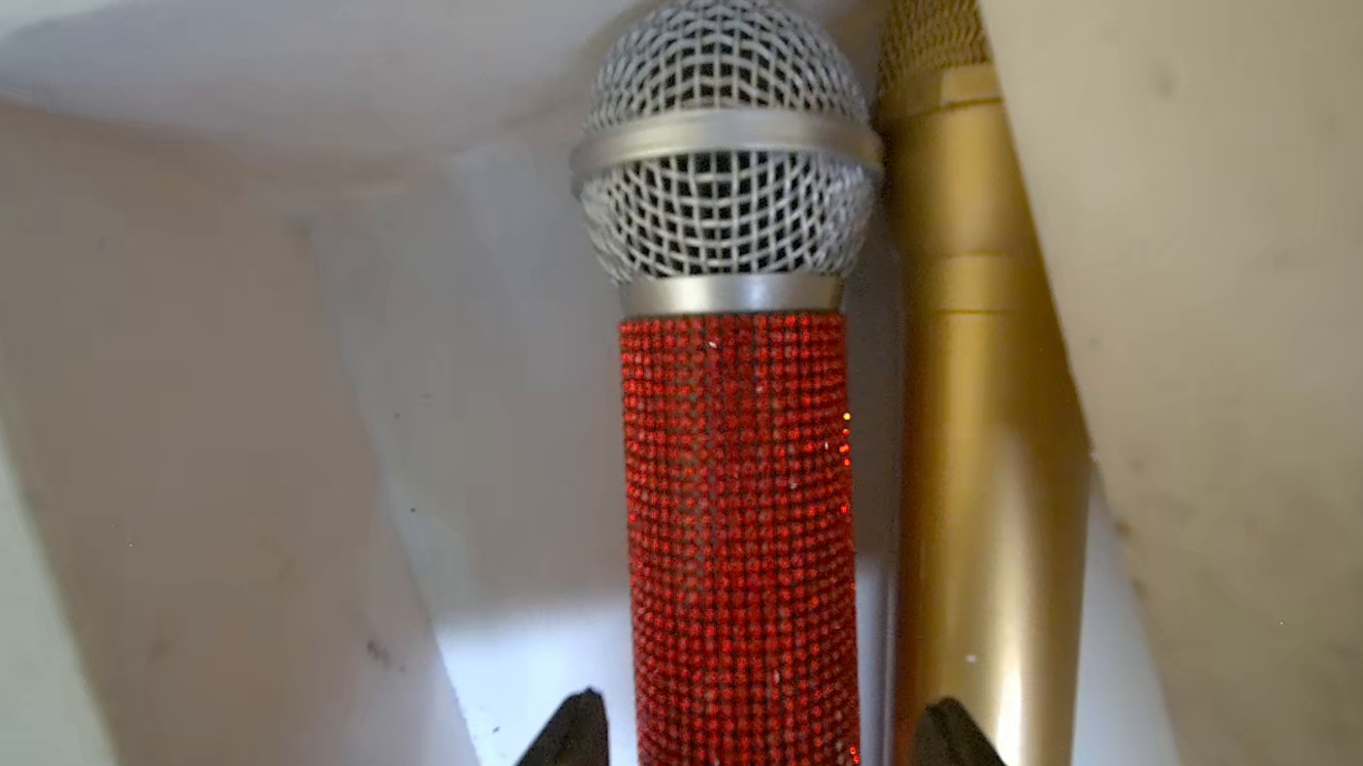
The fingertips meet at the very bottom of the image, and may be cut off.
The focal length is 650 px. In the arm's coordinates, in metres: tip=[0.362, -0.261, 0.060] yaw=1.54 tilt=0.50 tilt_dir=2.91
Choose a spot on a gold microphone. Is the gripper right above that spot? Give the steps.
Gold microphone: at (974, 407)
Spot straight below the gripper: (751, 734)
Gap right in the image ≈ 0.038 m
Gap up in the image ≈ 0.044 m
Image right, in the arm's axes = (cos(yaw), sin(yaw)) = (cos(1.54), sin(1.54)) = (0.031, 1.000)
Image up, in the arm's axes = (-sin(yaw), cos(yaw)) = (-1.000, 0.031)
Move = gap right * image right + gap up * image up = 0.038 * (0.031, 1.000) + 0.044 * (-1.000, 0.031) = (-0.043, 0.039) m
Target = tip + move = (0.362, -0.261) + (-0.043, 0.039) = (0.319, -0.222) m
Distance to move = sqrt((-0.043)^2 + 0.039^2) = 0.058 m
Lined up (within 0.02 m)? 0.058 >= 0.02, so no
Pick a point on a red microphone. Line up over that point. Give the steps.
Red microphone: at (742, 559)
Spot straight below the gripper: (751, 734)
Gap right in the image ≈ -0.001 m
Gap up in the image ≈ 0.025 m
Image right, in the arm's axes = (cos(yaw), sin(yaw)) = (cos(1.54), sin(1.54)) = (0.031, 1.000)
Image up, in the arm's axes = (-sin(yaw), cos(yaw)) = (-1.000, 0.031)
Move = gap right * image right + gap up * image up = -0.001 * (0.031, 1.000) + 0.025 * (-1.000, 0.031) = (-0.025, 0.000) m
Target = tip + move = (0.362, -0.261) + (-0.025, 0.000) = (0.337, -0.261) m
Distance to move = sqrt((-0.025)^2 + 0.000^2) = 0.025 m
Already lined up (within 0.02 m)? 0.025 >= 0.02, so no
